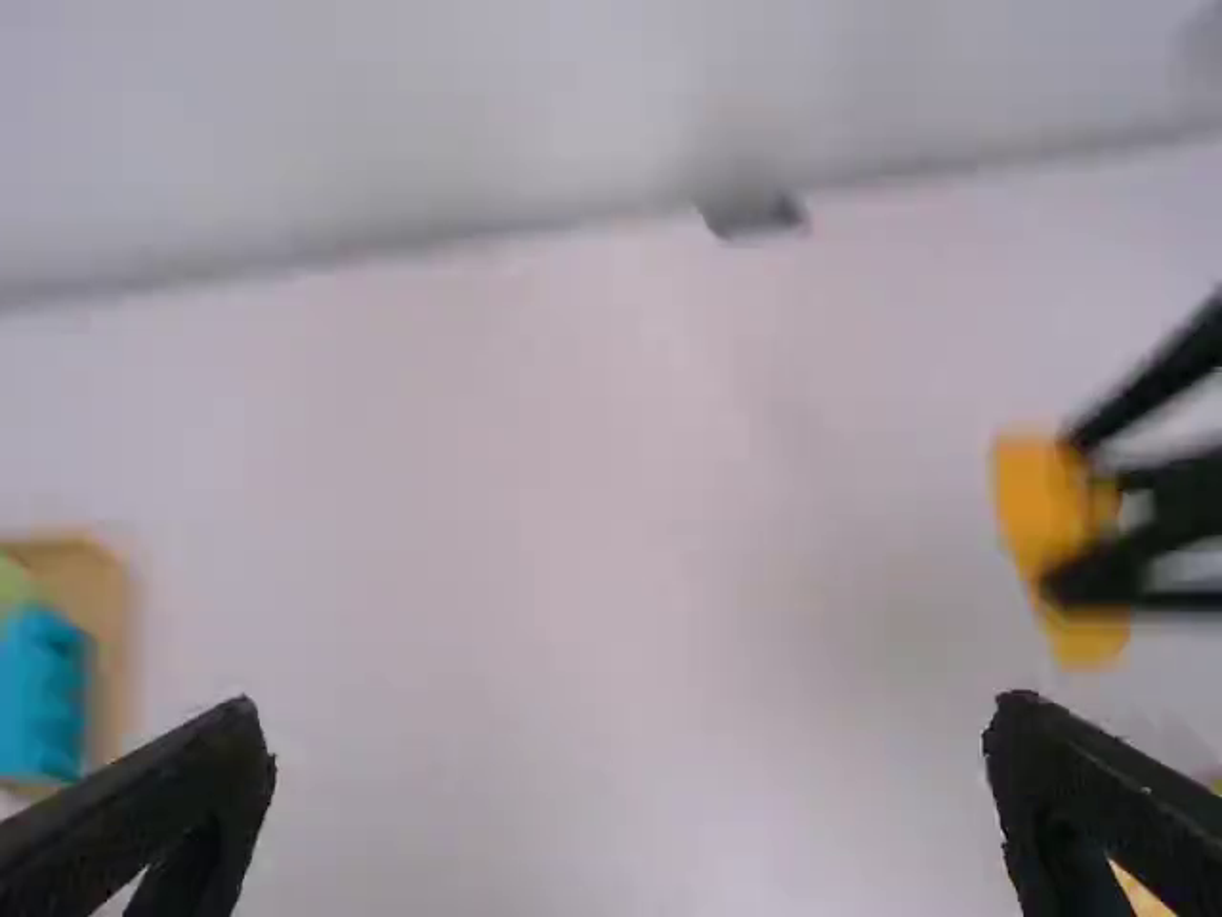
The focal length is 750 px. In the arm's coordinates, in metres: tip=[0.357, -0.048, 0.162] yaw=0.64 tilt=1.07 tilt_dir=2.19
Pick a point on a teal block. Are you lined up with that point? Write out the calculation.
Teal block: pixel (39, 694)
Spot straight below the gripper: (601, 896)
Error right in the image ≈ -0.204 m
Error up in the image ≈ 0.059 m
Image right, in the arm's axes = (cos(yaw), sin(yaw)) = (cos(0.64), sin(0.64)) = (0.802, 0.597)
Image up, in the arm's axes = (-sin(yaw), cos(yaw)) = (-0.597, 0.802)
Move = error right × image right + error up × image up = -0.204 × (0.802, 0.597) + 0.059 × (-0.597, 0.802) = (-0.199, -0.074) m
New position = tip + move = (0.357, -0.048) + (-0.199, -0.074) = (0.158, -0.122) m
Length of the move = √((-0.199)² + (-0.074)²) = 0.212 m
Lined up (within 0.02 m)? 0.212 ≥ 0.02, so no
